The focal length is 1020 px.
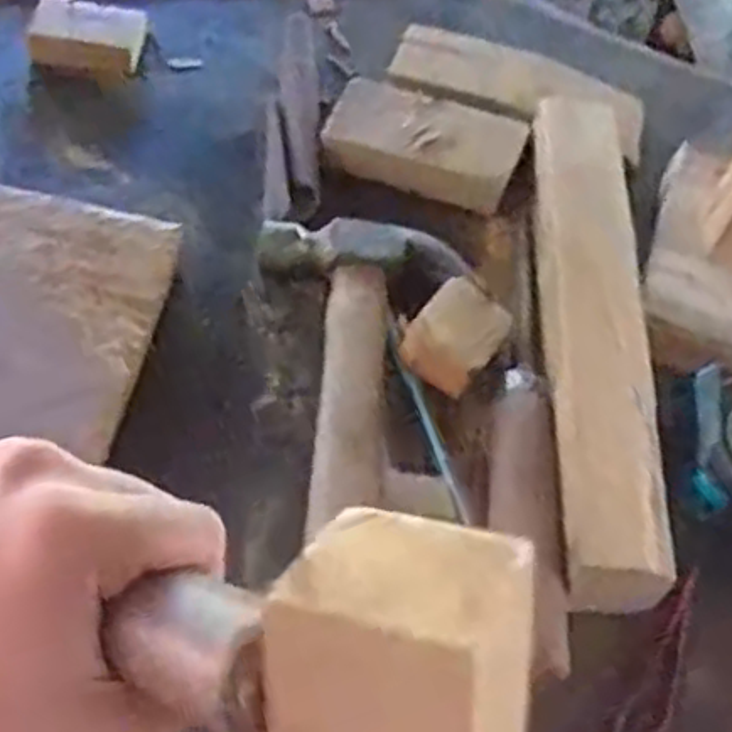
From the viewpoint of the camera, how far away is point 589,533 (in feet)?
1.485

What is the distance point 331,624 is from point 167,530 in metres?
0.067

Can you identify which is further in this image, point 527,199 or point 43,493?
point 527,199

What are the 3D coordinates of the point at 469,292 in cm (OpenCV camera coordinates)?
(5.2, -3.8, 53.0)

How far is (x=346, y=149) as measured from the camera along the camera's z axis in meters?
0.599

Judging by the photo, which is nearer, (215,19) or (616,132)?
(616,132)

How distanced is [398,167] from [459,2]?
0.739ft

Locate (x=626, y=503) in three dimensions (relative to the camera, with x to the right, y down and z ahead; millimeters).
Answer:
(109, 58, 459)

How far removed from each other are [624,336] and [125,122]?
1.049ft

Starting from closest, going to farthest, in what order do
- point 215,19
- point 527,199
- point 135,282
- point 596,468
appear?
point 596,468
point 135,282
point 527,199
point 215,19

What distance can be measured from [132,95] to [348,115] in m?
0.140

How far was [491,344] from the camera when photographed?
1.687 ft

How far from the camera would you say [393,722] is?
21.7cm

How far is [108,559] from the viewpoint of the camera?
0.255 metres

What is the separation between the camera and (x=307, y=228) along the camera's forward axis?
1.840 feet

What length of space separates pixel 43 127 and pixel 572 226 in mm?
322

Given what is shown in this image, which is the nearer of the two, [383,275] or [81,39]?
[383,275]

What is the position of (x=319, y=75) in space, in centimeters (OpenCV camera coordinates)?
(-3.1, -19.3, 66.8)

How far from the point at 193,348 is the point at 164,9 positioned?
0.305 metres

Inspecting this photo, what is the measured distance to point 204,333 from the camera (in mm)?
520

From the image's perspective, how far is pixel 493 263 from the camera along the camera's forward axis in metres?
0.584

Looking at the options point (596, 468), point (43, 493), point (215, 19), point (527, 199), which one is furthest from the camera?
point (215, 19)

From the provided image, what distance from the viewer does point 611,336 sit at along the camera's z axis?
1.708ft
